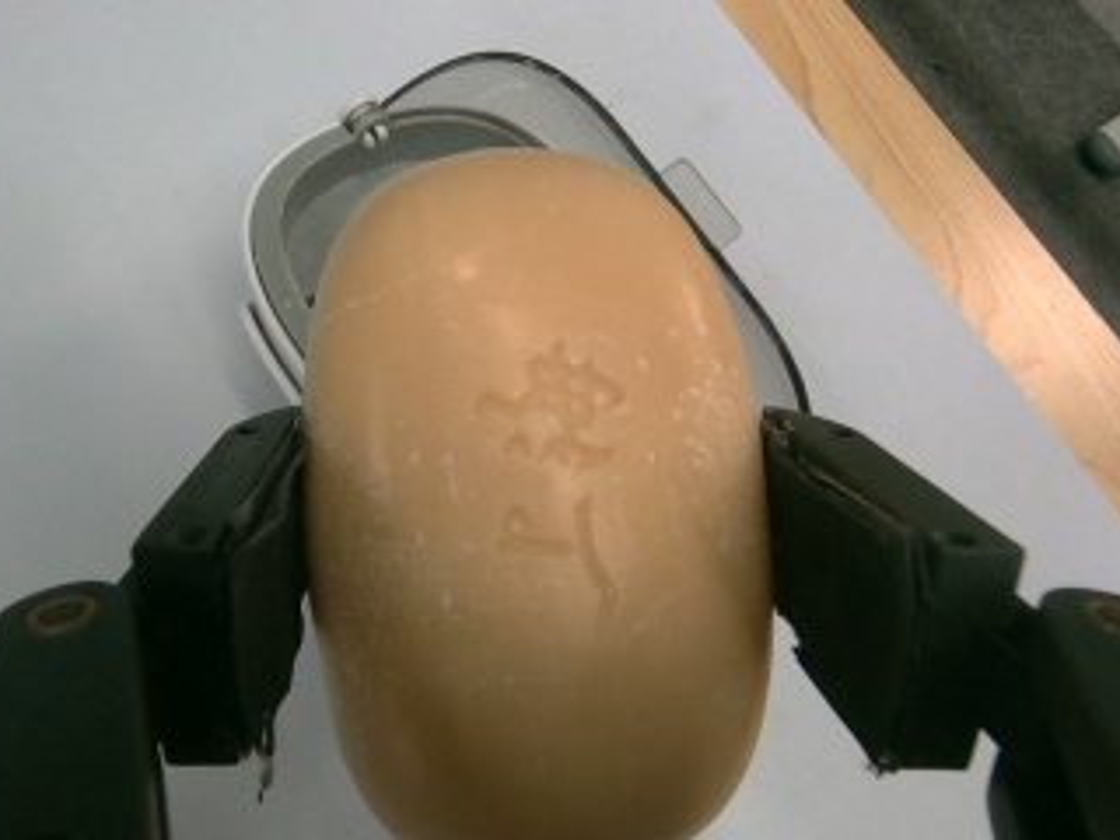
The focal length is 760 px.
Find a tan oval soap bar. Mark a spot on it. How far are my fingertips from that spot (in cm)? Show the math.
Where the fingertips would meet: at (531, 463), depth ≈ 11.2 cm
Tan oval soap bar: at (540, 565), depth ≈ 7.5 cm
Forward = object depth − fingertip depth = 7.5 − 11.2 = -3.7 cm
Right of the fingertips ≈ -0.2 cm
Down from the fingertips ≈ 0.8 cm
Distance = √(forward² + right² + down²) = √((-3.7)² + (-0.2)² + 0.8²) = 3.8 cm
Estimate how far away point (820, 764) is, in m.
0.191
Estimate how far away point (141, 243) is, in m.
0.204
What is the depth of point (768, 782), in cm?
18.9
